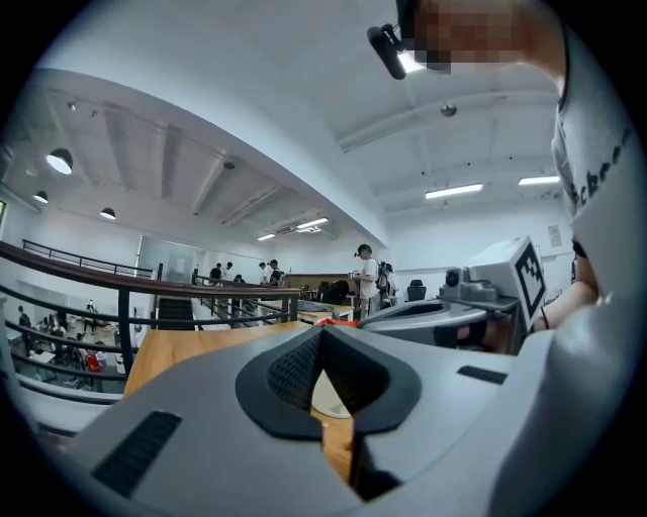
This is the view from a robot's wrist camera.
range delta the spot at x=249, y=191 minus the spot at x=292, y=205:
-0.66 m
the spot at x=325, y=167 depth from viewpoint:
1.95 m
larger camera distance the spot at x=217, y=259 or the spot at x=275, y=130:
the spot at x=217, y=259
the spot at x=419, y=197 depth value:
3.58 m
